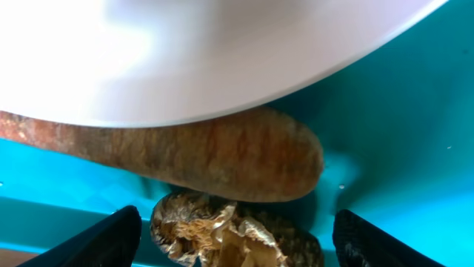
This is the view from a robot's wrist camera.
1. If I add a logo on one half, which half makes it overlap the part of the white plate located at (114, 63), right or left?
left
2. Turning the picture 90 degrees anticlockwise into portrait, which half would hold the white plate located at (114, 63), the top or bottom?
bottom
